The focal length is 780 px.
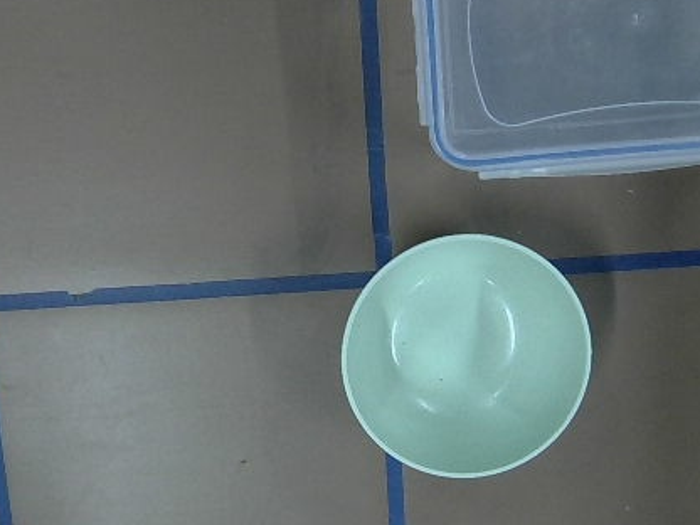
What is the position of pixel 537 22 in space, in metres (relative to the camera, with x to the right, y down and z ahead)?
(0.089, -0.114, 0.377)

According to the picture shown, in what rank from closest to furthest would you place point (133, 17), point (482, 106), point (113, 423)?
point (482, 106) → point (133, 17) → point (113, 423)

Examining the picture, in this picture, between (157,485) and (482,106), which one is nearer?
(482,106)

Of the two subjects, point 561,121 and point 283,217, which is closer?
point 561,121

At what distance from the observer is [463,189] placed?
462 mm

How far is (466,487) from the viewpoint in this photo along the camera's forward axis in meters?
0.484

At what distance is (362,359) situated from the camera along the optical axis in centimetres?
43.8

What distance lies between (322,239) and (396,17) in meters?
0.134

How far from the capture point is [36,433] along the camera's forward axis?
1.559ft

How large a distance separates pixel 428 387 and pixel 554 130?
0.172 metres

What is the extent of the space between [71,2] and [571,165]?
0.952 ft

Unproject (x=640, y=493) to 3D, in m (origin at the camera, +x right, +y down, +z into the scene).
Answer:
(0.181, 0.144, 0.487)

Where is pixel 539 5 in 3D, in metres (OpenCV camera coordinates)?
(0.090, -0.121, 0.376)

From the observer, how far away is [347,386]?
0.417m

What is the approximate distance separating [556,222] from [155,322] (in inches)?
9.68

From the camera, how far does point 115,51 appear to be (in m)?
0.449

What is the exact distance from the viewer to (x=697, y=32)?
380 mm

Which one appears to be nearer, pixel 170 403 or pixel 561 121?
pixel 561 121

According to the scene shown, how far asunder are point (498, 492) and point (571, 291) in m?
0.148

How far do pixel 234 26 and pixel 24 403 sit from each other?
25.9 cm

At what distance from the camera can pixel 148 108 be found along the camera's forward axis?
45.3 cm

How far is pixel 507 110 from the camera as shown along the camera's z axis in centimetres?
38.1

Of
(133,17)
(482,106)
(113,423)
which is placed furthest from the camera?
(113,423)
